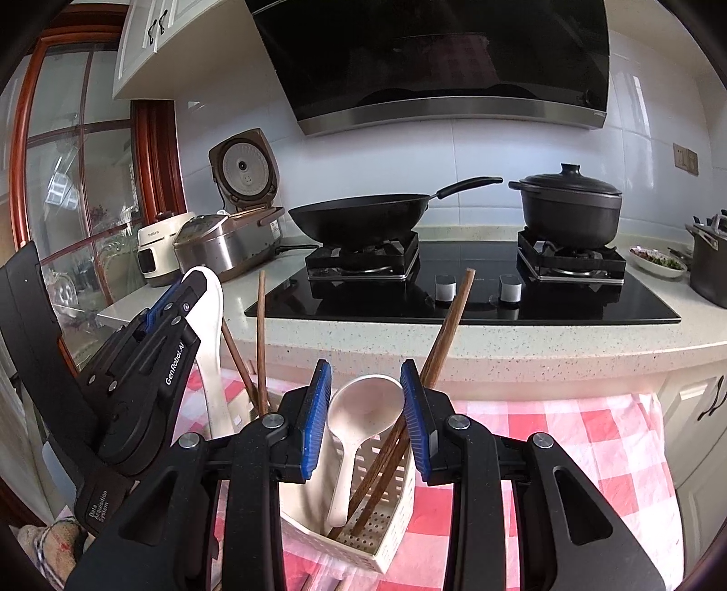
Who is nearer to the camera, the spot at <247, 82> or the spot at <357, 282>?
the spot at <357, 282>
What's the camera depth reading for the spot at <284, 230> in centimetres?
roughly 97.3 cm
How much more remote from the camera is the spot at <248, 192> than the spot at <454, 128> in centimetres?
roughly 19.1 cm
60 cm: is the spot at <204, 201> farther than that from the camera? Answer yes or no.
yes
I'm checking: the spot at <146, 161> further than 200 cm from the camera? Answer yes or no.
no
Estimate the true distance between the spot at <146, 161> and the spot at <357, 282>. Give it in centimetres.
roughly 122.1 cm
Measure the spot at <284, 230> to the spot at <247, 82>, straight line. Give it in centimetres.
roughly 63.7 cm
